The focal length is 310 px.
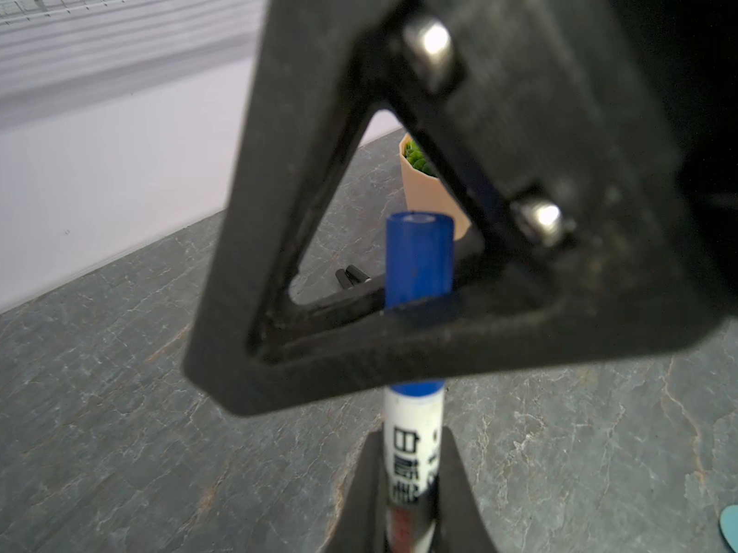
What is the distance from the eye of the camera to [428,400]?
6.6cm

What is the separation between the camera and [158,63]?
0.42 m

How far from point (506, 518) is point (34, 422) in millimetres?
455

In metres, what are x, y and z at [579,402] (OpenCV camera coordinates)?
(0.204, 0.115, 0.282)

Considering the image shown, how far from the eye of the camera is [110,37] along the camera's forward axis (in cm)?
39.4

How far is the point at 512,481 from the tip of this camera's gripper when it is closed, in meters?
0.23

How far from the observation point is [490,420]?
0.28 meters

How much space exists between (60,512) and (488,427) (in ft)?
1.23

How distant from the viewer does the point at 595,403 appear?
28.0cm

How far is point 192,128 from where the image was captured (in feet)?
1.56

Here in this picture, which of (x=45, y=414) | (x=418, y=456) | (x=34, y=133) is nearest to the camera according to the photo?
(x=418, y=456)

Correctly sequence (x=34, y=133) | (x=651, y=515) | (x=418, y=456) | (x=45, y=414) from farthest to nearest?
(x=34, y=133), (x=45, y=414), (x=651, y=515), (x=418, y=456)

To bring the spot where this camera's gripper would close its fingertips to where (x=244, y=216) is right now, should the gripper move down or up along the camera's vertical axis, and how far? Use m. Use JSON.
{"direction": "up", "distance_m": 0.058}

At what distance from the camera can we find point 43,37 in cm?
37.0

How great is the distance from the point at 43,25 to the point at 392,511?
0.54 m

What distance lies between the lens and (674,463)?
24.3cm

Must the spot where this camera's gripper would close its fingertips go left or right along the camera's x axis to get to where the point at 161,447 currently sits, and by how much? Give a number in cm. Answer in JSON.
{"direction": "left", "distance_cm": 20.1}

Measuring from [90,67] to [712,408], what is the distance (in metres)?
0.74

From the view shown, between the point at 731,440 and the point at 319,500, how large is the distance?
1.199 feet

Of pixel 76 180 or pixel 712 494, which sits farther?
pixel 76 180

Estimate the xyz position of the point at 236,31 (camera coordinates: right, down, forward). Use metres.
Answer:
(-0.179, -0.317, 0.448)

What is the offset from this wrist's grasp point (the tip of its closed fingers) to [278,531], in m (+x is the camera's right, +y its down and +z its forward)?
(-0.080, 0.142, 0.168)

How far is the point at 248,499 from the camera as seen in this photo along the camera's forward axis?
0.915 ft

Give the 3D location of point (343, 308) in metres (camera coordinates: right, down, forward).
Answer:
(-0.005, 0.007, 0.072)

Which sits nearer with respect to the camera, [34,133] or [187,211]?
[34,133]

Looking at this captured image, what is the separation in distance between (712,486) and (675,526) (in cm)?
5.1

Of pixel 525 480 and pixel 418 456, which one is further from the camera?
pixel 525 480
